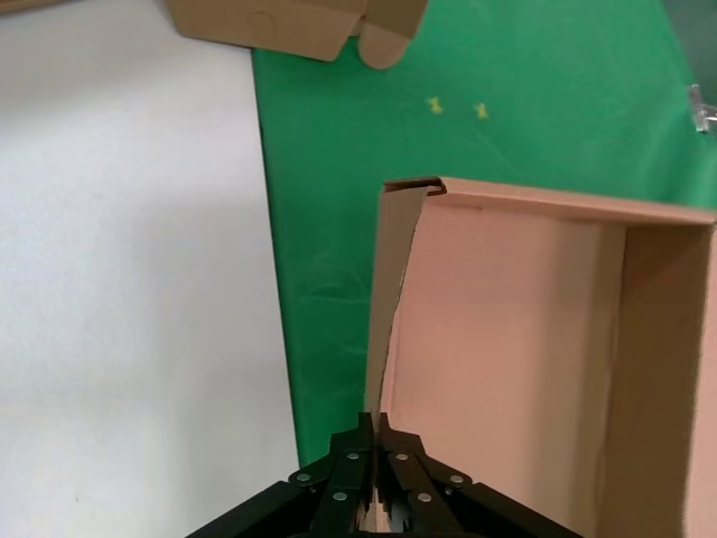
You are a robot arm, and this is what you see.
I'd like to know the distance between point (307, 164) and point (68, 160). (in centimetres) About 15.8cm apart.
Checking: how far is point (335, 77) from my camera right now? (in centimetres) Somewhere near 37.2cm.
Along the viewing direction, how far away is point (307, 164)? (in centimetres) It's 34.0cm away.
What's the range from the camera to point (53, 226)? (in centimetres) Looks like 26.2cm.
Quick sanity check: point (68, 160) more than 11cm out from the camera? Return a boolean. true
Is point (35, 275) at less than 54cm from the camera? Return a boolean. true
